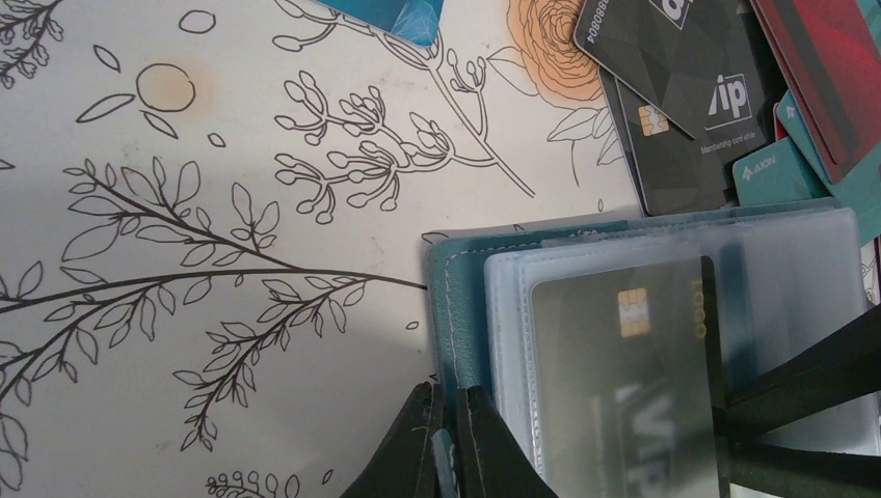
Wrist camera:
Is there more horizontal room between the black VIP card @ x=625, y=321 and the left edge of the photo than between it and the right edge?
[A] no [B] yes
Answer: [B]
If you swept your eyes up from the bottom edge of the picture, which of the black VIP card @ x=625, y=321 or the teal card @ x=775, y=178 would you come to first?
[A] the teal card [B] the black VIP card
Answer: [B]
If the camera image were flipped horizontally, on which side of the teal card @ x=775, y=178 would the black VIP card @ x=625, y=321 appear, left or right?
[A] right [B] left
Answer: [A]
Suppose the teal card @ x=775, y=178 and a cup placed at the exact middle of the image trade positions. Which way does the teal card @ x=775, y=178 travel, left or right?
[A] left [B] right
Answer: [A]
